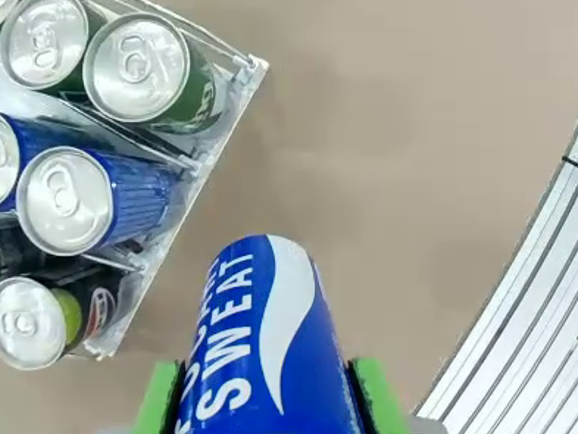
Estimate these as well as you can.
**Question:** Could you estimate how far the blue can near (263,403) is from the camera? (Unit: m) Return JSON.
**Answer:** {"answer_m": 0.109}

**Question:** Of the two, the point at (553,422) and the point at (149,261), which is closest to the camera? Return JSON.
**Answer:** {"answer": "point at (149,261)"}

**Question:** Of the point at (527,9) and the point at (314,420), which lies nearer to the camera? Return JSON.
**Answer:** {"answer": "point at (314,420)"}

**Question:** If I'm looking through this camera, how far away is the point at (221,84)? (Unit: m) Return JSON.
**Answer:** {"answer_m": 0.316}

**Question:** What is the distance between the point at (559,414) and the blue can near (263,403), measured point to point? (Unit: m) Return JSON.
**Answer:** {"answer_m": 0.527}

